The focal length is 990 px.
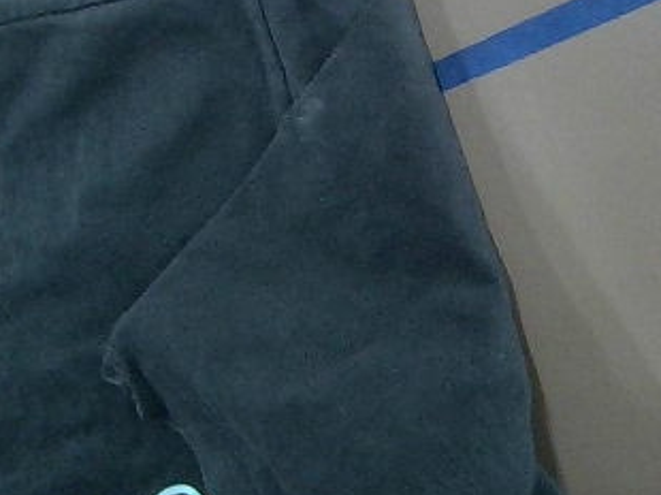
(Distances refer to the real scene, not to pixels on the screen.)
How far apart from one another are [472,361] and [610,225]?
0.061 m

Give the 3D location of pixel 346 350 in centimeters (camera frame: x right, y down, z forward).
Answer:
(0.6, 3.4, 33.6)

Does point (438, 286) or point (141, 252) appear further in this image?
point (141, 252)

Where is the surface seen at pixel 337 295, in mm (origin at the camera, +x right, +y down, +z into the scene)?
(3, 16, 331)

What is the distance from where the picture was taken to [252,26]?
0.312 m

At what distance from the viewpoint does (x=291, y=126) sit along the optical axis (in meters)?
0.314

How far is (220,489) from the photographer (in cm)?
37.8

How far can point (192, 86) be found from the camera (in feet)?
1.086

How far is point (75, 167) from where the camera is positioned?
363mm

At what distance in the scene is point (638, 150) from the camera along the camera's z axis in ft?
0.900

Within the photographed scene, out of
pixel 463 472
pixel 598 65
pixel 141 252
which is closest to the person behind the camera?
pixel 598 65

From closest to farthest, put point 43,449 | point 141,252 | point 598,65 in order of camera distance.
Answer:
point 598,65, point 141,252, point 43,449

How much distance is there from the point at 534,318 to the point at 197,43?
140mm

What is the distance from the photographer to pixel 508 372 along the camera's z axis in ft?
0.986

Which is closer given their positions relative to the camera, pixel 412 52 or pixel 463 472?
pixel 412 52

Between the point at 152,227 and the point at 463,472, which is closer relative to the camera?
the point at 463,472

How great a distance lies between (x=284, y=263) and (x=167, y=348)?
59mm

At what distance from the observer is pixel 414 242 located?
308mm

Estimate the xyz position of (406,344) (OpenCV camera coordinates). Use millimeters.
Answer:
(25, 31, 323)

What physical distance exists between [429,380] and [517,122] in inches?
3.51

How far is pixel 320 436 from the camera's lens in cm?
34.4

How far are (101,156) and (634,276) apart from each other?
18.7 centimetres
